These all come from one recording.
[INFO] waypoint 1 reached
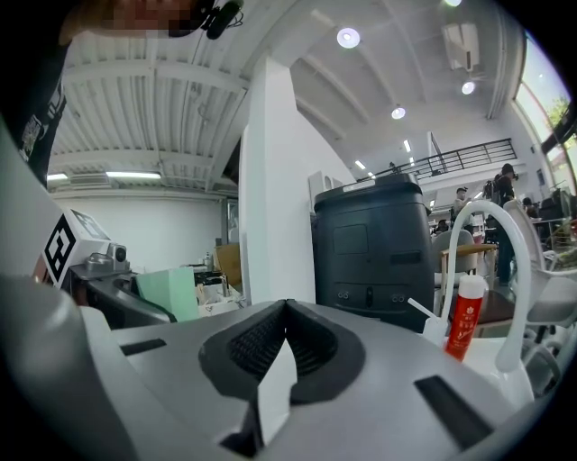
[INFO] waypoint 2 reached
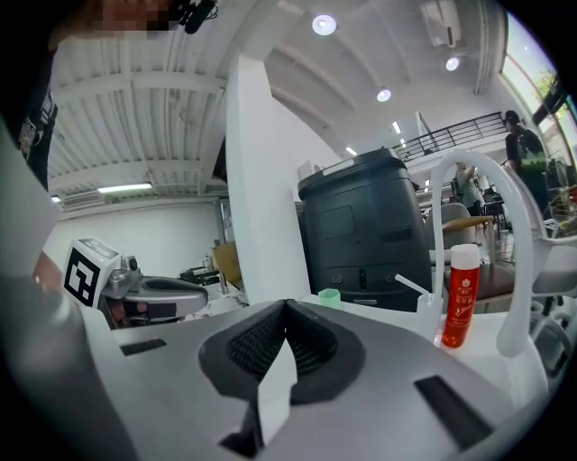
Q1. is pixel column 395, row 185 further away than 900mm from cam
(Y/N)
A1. N

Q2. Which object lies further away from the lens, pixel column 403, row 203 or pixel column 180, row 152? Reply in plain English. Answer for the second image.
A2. Pixel column 180, row 152 is further away.

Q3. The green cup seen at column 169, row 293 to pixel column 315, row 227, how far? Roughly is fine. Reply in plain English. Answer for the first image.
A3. Estimated: 720mm.

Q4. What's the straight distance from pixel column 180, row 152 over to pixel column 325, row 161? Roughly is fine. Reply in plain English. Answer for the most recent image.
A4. Around 2688mm.

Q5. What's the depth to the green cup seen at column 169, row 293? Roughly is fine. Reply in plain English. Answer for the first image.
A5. 91mm.

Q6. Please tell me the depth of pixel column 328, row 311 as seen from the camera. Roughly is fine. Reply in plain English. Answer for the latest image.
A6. About 81mm from the camera.

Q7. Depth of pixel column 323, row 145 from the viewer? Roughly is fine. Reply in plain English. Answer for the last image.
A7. Somewhere near 2637mm.

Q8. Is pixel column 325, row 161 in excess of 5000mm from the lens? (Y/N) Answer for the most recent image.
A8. N

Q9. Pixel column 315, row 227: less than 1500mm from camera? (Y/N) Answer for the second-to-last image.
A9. Y

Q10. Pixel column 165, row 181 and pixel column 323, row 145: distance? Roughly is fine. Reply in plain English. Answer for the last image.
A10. About 3661mm, straight-line.

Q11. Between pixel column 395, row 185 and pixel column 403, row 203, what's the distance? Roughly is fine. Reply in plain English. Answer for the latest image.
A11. 75mm

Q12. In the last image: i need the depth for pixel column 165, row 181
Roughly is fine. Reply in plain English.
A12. Roughly 2385mm from the viewpoint.

